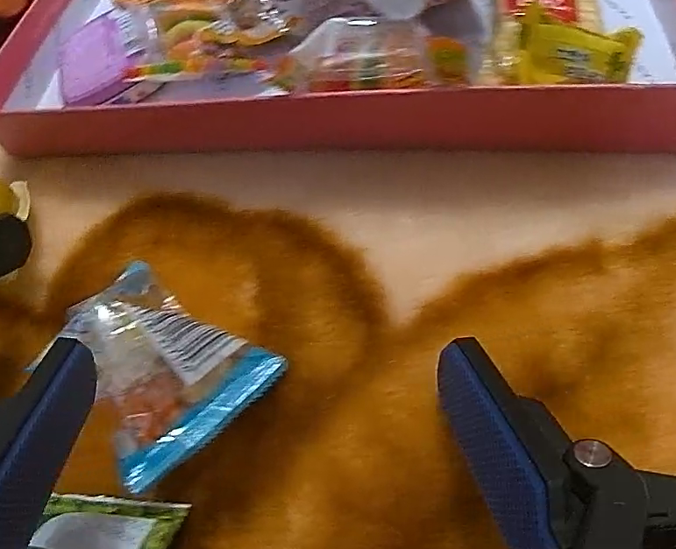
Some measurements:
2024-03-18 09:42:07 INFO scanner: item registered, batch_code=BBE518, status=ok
In terms of distance from the camera, does the blue candy bag seen at (170, 383) exceed the point at (201, 299)?
=> Nope
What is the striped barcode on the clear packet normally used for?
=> Being scanned to identify the product
which of the point at (558, 475) and the point at (302, 52) does the camera see from farther away
=> The point at (302, 52)
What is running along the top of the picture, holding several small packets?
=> A shallow open box
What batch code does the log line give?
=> BBE518
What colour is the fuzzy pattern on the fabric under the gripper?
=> The fuzzy pattern is orange-brown.
